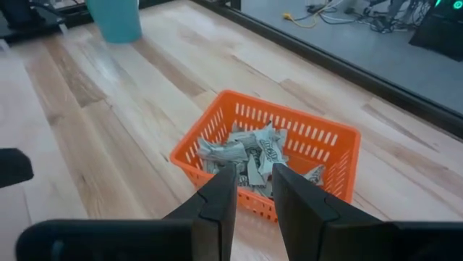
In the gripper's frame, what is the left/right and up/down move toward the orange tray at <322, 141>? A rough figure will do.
right 9 cm, then down 4 cm
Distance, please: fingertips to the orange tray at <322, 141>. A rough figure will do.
17 cm
